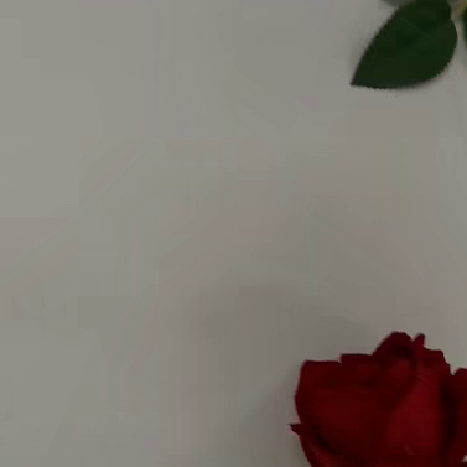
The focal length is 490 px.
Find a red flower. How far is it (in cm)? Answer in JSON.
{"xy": [399, 435], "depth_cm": 16.7}
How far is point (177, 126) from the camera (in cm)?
24.2
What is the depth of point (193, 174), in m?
0.239
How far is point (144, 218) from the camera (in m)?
0.230
